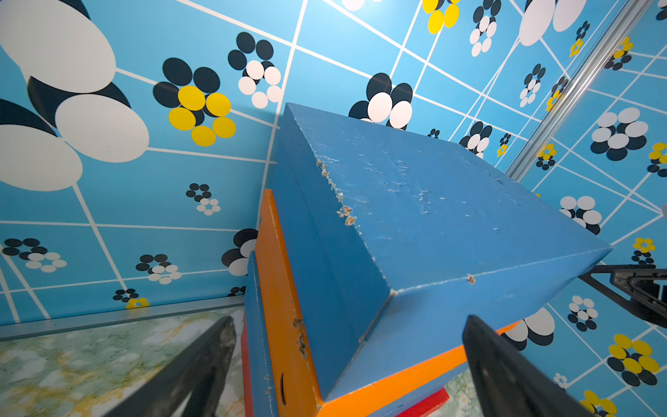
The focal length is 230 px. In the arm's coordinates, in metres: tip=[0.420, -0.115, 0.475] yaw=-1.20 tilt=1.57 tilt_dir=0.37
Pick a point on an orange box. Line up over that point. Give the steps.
Orange box: at (297, 388)
Where the gripper would land: (344, 328)
Gap right in the picture ≈ 0.007 m (measured in the arm's xy plane; from this camera angle, the point appears left of the landing spot)
Gap up in the picture ≈ 0.043 m (measured in the arm's xy plane; from this camera angle, the point appears below the landing spot)
Picture right, in the arm's axes = (cos(yaw), sin(yaw)) = (cos(-1.20), sin(-1.20)) = (0.362, -0.932)
Picture up, in the arm's axes = (-sin(yaw), cos(yaw)) = (0.932, 0.362)
Move = gap right × picture right + gap up × picture up = 0.007 × (0.362, -0.932) + 0.043 × (0.932, 0.362) = (0.043, 0.009) m
Goal = tip + move = (0.420, -0.115) + (0.043, 0.009) = (0.463, -0.106) m
Distance to move = √(0.043² + 0.009²) = 0.044 m
Lined up to begin with (within 0.02 m)? 0.044 ≥ 0.02, so no
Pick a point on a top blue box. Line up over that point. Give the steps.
Top blue box: at (420, 242)
Where the gripper would land: (344, 328)
Gap right in the picture ≈ 0.046 m
Gap up in the picture ≈ 0.057 m
Picture right, in the arm's axes = (cos(yaw), sin(yaw)) = (cos(-1.20), sin(-1.20)) = (0.362, -0.932)
Picture up, in the arm's axes = (-sin(yaw), cos(yaw)) = (0.932, 0.362)
Move = gap right × picture right + gap up × picture up = 0.046 × (0.362, -0.932) + 0.057 × (0.932, 0.362) = (0.070, -0.022) m
Goal = tip + move = (0.420, -0.115) + (0.070, -0.022) = (0.490, -0.137) m
Distance to move = √(0.070² + (-0.022)²) = 0.073 m
Lined up to begin with (within 0.02 m)? 0.073 ≥ 0.02, so no
